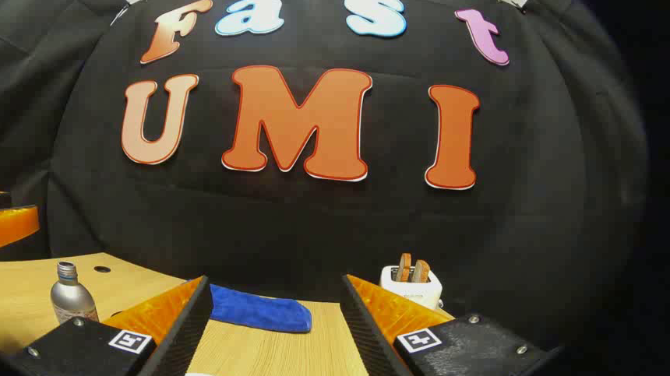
Looking through the camera, point [273, 163] is about 57.5 cm away.
Point [324, 325] lies at roughly 48.2 cm from the camera.
Along the camera's viewing axis, point [417, 143] is 56.0 cm out.
Going straight from point [273, 163] to point [190, 38] covers 62.7 cm.
Straight-line distance, point [270, 179] to point [196, 193]: 20.5 cm.
The direct distance between point [339, 12] and point [324, 325] works out to 98.6 cm.
